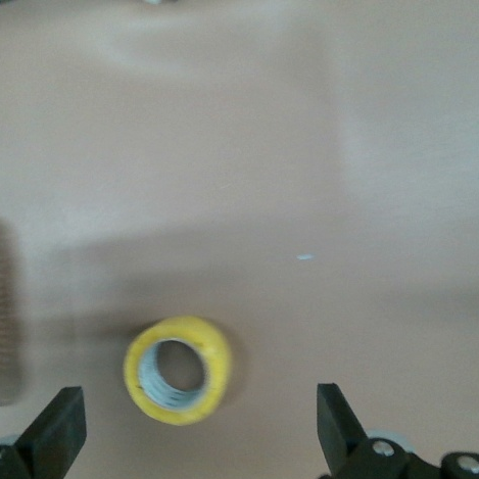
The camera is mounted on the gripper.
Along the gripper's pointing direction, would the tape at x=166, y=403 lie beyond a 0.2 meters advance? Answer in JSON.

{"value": true}

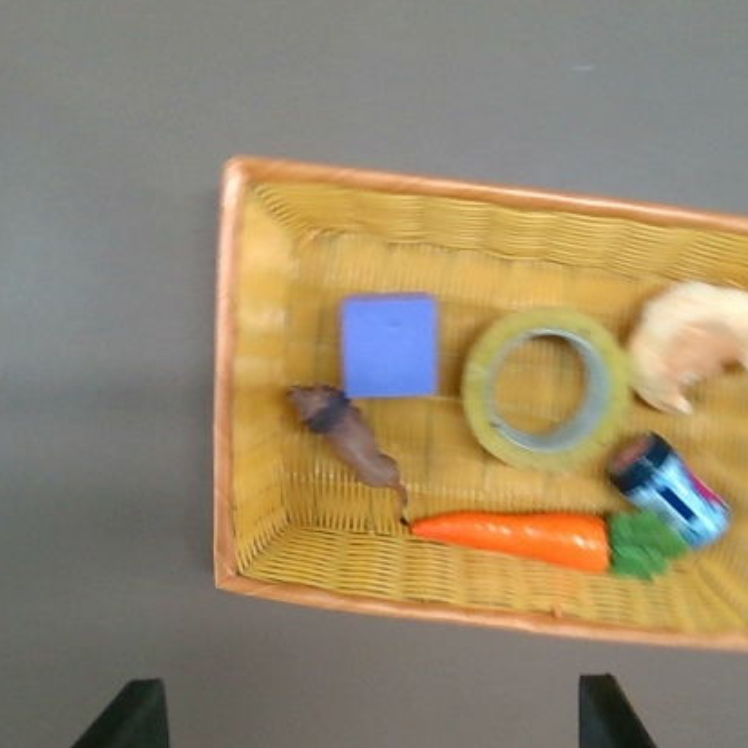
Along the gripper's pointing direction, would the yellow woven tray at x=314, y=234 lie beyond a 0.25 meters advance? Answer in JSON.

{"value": true}

